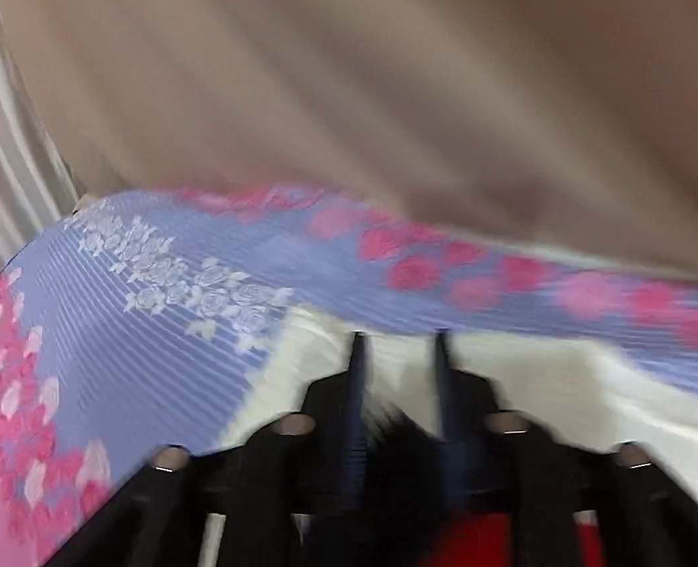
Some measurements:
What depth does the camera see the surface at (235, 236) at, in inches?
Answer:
Roughly 11.3 in.
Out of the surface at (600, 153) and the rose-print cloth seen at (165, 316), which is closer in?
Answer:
The surface at (600, 153).
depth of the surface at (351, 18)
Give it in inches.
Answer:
Roughly 6.4 in.
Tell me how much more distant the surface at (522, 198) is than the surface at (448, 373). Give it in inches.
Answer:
Roughly 4.7 in.
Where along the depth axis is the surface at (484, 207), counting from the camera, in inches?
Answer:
Roughly 9.5 in.
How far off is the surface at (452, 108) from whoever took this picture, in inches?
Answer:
Roughly 7.2 in.
